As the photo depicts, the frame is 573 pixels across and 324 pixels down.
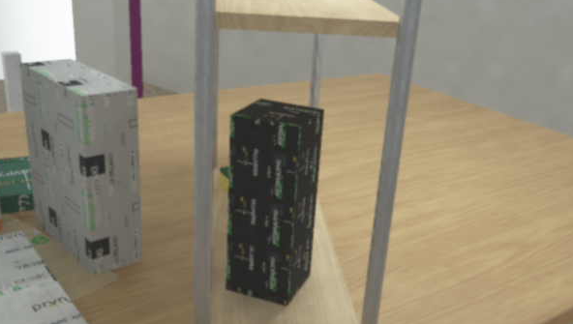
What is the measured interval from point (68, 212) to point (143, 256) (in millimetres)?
100

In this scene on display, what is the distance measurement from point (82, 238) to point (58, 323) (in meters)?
0.12

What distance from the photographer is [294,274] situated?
0.65 m

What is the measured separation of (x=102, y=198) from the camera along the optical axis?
26.76 inches

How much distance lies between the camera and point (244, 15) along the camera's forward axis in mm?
471

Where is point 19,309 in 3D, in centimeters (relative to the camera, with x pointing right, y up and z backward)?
(-26.0, -14.3, -61.7)

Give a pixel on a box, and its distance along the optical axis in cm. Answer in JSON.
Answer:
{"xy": [84, 161], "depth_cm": 65.4}

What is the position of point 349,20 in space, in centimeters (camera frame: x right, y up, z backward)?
(4.8, 10.7, -47.9)

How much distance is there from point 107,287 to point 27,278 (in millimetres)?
82

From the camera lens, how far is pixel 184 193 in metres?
0.92

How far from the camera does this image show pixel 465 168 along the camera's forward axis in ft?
3.58

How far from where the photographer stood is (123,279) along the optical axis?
70.0 cm

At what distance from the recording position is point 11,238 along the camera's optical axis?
0.74 m

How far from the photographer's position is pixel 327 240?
2.586 ft
